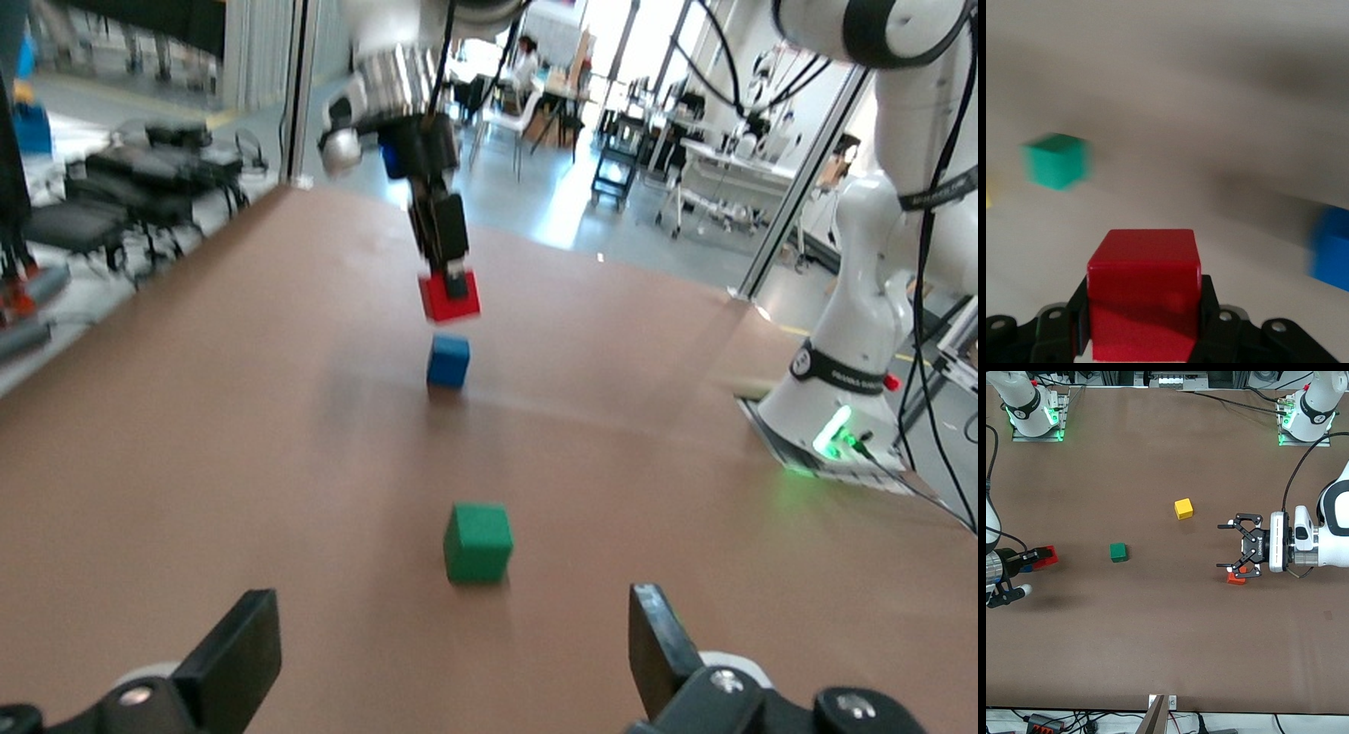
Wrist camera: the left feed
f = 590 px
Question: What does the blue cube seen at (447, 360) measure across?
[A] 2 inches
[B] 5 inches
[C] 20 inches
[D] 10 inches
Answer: A

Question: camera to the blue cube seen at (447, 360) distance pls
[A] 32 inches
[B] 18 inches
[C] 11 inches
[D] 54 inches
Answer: A

